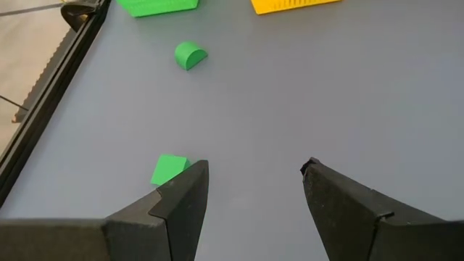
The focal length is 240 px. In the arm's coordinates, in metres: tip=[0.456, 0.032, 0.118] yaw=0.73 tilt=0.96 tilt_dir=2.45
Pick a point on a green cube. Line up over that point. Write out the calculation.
Green cube: at (169, 170)
Where the gripper would land: (273, 227)
Offset right in the picture ≈ -0.090 m
Offset up in the picture ≈ 0.048 m
Picture right, in the arm's axes = (cos(yaw), sin(yaw)) = (cos(0.73), sin(0.73)) = (0.745, 0.667)
Picture up, in the arm's axes = (-sin(yaw), cos(yaw)) = (-0.667, 0.745)
Move = offset right · picture right + offset up · picture up = -0.090 · (0.745, 0.667) + 0.048 · (-0.667, 0.745) = (-0.099, -0.024) m
New position = tip + move = (0.456, 0.032) + (-0.099, -0.024) = (0.357, 0.008) m
Distance to move = √((-0.099)² + (-0.024)²) = 0.102 m
Already lined up (within 0.02 m)? 0.102 ≥ 0.02, so no
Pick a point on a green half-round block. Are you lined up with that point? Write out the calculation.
Green half-round block: at (189, 54)
Where the gripper would land: (273, 227)
Offset right in the picture ≈ -0.088 m
Offset up in the picture ≈ 0.215 m
Picture right, in the arm's axes = (cos(yaw), sin(yaw)) = (cos(0.73), sin(0.73)) = (0.745, 0.667)
Picture up, in the arm's axes = (-sin(yaw), cos(yaw)) = (-0.667, 0.745)
Move = offset right · picture right + offset up · picture up = -0.088 · (0.745, 0.667) + 0.215 · (-0.667, 0.745) = (-0.209, 0.101) m
New position = tip + move = (0.456, 0.032) + (-0.209, 0.101) = (0.247, 0.133) m
Distance to move = √((-0.209)² + 0.101²) = 0.232 m
Lined up (within 0.02 m)? 0.232 ≥ 0.02, so no
